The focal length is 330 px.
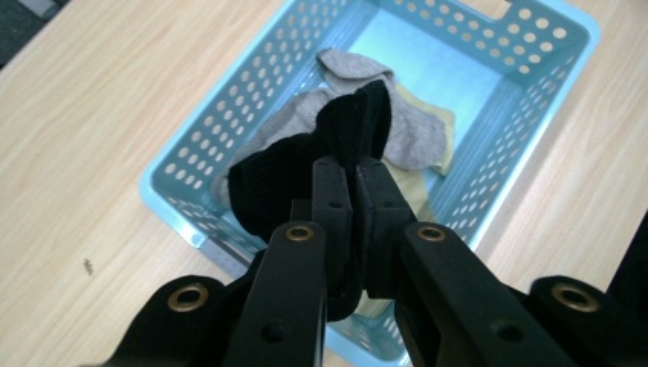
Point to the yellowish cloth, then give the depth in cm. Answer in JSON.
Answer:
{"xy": [448, 129], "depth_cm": 30.5}

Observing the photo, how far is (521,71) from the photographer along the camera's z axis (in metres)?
0.304

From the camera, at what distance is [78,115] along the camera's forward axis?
0.334 m

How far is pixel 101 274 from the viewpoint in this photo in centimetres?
29.7

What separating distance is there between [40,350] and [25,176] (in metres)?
0.163

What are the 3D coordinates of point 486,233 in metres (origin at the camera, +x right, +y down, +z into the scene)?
(0.144, 0.044, 0.294)

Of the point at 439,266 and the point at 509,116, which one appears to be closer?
the point at 439,266

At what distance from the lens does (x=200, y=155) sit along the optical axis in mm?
267

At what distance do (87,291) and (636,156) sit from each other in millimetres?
515

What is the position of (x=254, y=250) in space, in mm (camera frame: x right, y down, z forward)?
(-57, 54, 271)

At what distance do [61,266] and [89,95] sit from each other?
0.562 feet

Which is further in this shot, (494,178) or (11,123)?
(11,123)

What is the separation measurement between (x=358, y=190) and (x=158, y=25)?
361 millimetres

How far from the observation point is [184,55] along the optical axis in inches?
13.59

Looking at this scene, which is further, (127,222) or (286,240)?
(127,222)

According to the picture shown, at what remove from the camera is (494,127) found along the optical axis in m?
0.310

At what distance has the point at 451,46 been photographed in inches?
12.96

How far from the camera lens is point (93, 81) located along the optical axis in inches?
13.49
